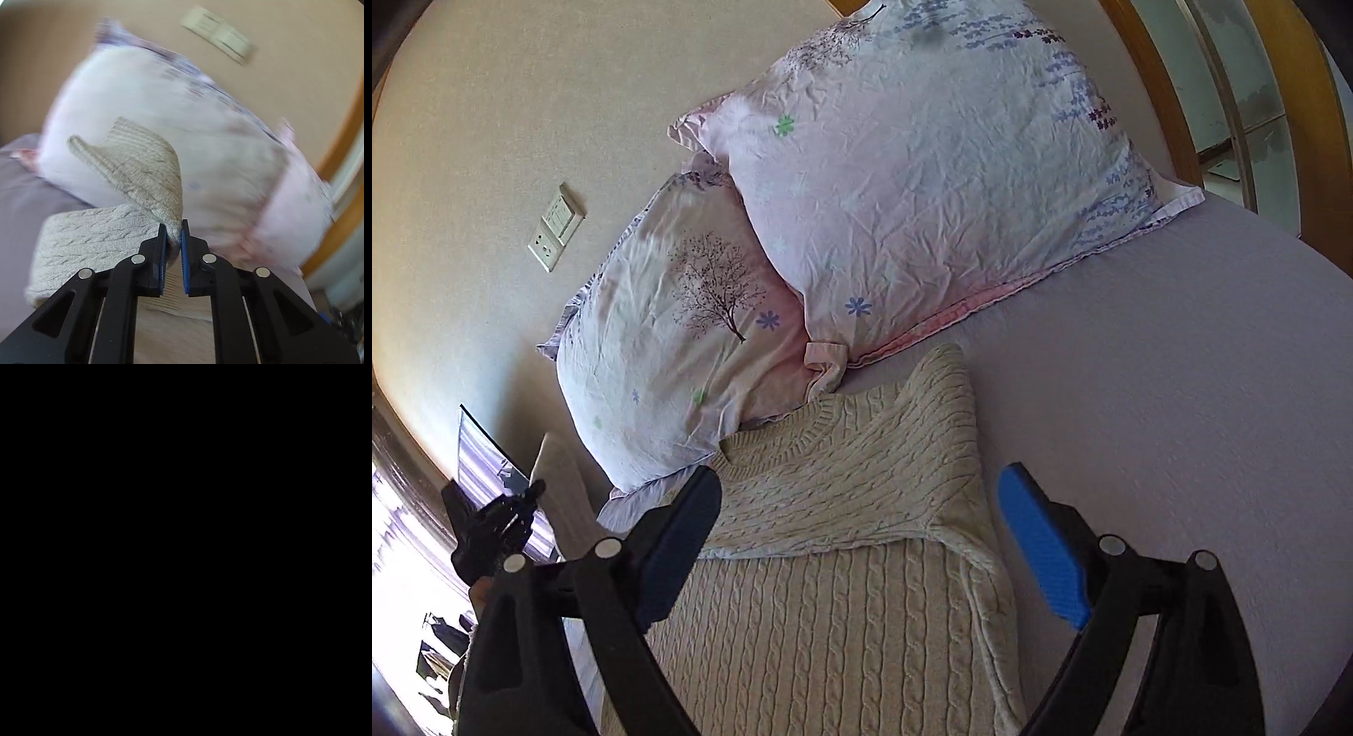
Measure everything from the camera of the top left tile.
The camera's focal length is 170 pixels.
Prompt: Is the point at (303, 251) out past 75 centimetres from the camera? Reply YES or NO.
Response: NO

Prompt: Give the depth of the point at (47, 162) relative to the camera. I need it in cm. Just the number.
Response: 25.7

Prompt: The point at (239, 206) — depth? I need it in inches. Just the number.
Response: 14.2

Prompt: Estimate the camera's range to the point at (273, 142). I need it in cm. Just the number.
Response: 35.2

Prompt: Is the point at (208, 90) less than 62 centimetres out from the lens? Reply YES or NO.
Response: YES

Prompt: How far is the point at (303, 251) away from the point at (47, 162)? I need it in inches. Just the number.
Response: 30.8

